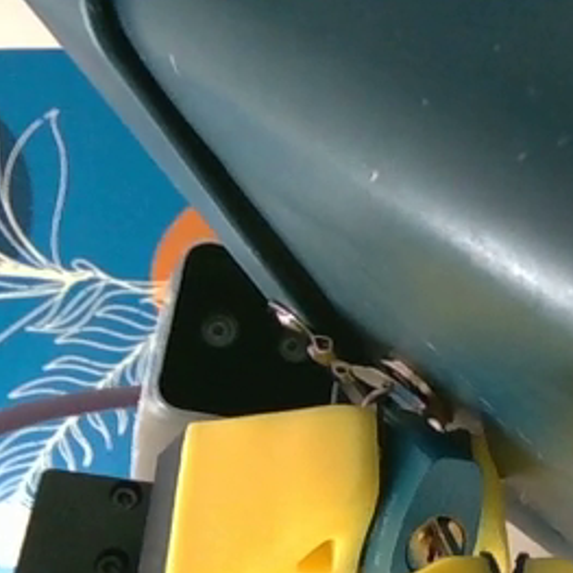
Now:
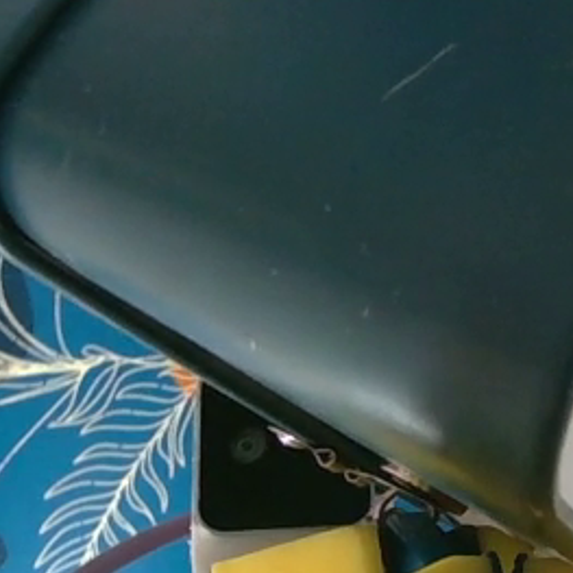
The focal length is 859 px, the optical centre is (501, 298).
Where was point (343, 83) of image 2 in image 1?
moved
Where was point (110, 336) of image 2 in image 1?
[103, 253]
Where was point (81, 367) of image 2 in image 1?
[68, 278]
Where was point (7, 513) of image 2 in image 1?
out of view
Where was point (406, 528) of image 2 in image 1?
moved
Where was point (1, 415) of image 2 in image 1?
out of view
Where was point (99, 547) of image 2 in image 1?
[51, 455]
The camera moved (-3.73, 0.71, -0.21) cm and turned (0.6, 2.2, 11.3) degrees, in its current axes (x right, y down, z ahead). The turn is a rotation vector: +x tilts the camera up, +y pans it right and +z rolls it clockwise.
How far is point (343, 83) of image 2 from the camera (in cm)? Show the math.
In image 1: it moved, so can't triangulate
Depth ≈ 7.0 cm
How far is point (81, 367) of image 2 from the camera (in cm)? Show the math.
In image 1: (68, 278)
Lens distortion: small
With the camera's turn undone = (68, 278) rotated by (-0.6, -2.2, -11.3) degrees = (31, 377)
Shift in x = 31 - 81 = -50 px
Pixels from centre = 31 - 501 = -470 px
Depth = (focal length * move right - pixels from centre * move ahead) / shift = (859 * (-3.73) - (-470) * (-0.21)) / (-50) = (-3204.07 - 98.7) / (-50) = -3302.77 / (-50) = 66.1 cm
